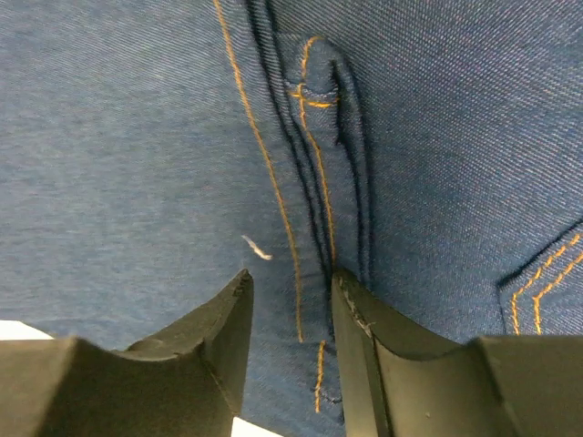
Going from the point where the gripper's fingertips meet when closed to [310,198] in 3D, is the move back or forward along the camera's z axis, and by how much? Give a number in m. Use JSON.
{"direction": "back", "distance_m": 0.027}

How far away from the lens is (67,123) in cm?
13.9

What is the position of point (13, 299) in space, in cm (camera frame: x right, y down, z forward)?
(-18.4, 4.3, 22.1)

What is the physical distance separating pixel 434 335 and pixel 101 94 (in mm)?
136

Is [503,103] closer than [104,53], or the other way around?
[503,103]

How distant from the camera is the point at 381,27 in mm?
85

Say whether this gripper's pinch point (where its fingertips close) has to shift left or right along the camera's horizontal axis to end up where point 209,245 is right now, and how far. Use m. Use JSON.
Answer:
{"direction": "left", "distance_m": 0.035}

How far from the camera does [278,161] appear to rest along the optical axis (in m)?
0.118

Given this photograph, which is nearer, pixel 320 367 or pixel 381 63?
pixel 381 63

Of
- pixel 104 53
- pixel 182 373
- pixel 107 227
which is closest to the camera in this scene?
pixel 182 373

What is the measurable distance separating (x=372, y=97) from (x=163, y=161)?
81 mm

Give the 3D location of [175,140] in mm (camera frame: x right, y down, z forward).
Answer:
(-45, -33, 126)

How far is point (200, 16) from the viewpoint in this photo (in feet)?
0.327

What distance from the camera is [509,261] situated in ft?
0.354

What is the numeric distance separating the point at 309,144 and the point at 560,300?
91mm

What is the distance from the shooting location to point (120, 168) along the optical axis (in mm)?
141

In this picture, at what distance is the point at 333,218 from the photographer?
0.122m

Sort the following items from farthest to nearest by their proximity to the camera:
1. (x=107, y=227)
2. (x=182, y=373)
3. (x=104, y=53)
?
(x=107, y=227) → (x=104, y=53) → (x=182, y=373)

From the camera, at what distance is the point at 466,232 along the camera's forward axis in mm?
109

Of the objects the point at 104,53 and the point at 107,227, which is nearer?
the point at 104,53

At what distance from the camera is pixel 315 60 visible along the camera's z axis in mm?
94

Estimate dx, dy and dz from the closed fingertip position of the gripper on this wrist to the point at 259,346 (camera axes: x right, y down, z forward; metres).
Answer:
(-0.017, 0.032, 0.020)

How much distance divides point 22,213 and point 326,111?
0.169 m

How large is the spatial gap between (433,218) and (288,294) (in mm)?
67

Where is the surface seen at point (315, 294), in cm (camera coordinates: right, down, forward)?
(0.7, 2.6, 14.4)

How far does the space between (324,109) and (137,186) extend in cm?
8.7

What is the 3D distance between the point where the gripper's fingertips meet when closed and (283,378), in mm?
57
